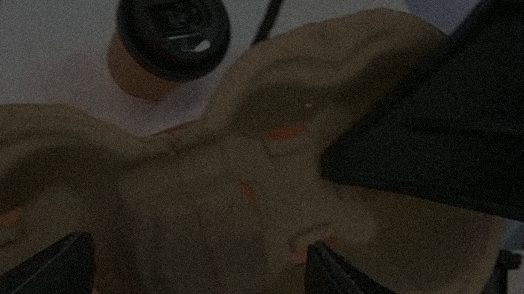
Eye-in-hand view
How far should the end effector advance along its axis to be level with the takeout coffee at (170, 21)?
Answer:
10 in in the pointing direction.
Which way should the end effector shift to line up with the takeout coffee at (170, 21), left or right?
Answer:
Left, as far as I can tell.
